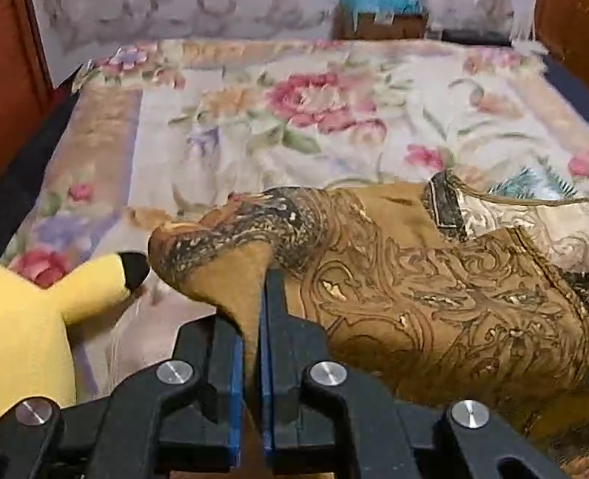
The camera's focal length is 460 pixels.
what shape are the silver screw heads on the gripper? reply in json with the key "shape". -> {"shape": "round"}
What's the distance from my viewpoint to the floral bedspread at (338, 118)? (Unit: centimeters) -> 100 centimeters
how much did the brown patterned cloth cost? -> i can't tell the cloth's price from a photo.
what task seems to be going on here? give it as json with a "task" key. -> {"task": "picking up or folding a piece of fabric"}
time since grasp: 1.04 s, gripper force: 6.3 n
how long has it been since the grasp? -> it's been 1.04 s since the grasp.
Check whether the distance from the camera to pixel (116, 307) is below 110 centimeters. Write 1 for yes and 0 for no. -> 1
